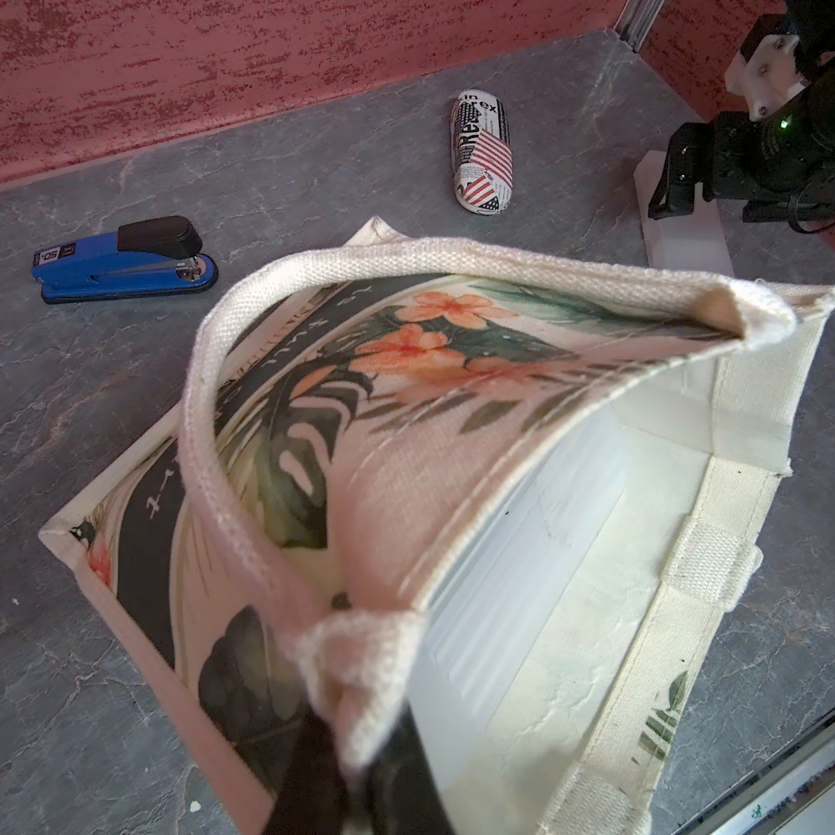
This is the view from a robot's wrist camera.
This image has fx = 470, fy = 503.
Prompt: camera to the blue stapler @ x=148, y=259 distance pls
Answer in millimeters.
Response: Approximately 414 millimeters.

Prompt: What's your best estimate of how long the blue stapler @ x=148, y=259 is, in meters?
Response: My estimate is 0.146 meters.

